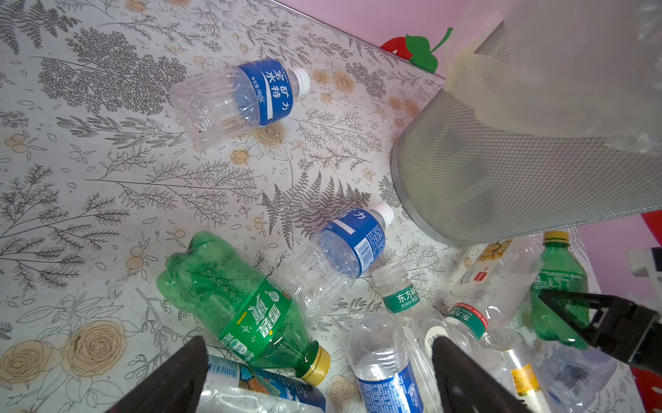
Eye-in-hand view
### The green-printed label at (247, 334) or the green bottle at (210, 284): which is more compact in the real world?
the green-printed label

### Considering only the vertical axis of the image, is the green-printed label down or up from the blue-labelled bottle at (228, 101)?
down

### Going by the picture alone, is the blue-labelled bottle at (228, 101) up or down from the green bottle at (210, 284)? One word.
up

### Must the blue-labelled bottle at (228, 101) go left or right to be in the horizontal centre of the picture?
right

### camera fixed. does the green bottle at (210, 284) move left or right to get centred horizontally?
right

